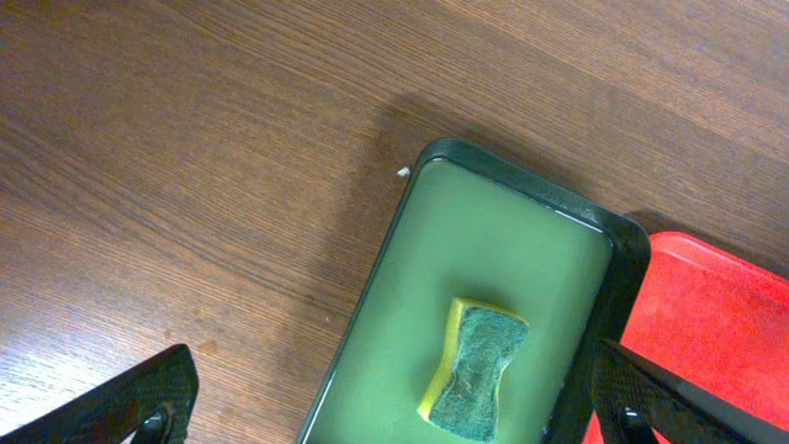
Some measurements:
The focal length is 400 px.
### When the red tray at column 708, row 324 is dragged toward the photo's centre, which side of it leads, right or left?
Left.

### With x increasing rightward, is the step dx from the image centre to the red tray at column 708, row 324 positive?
Yes.

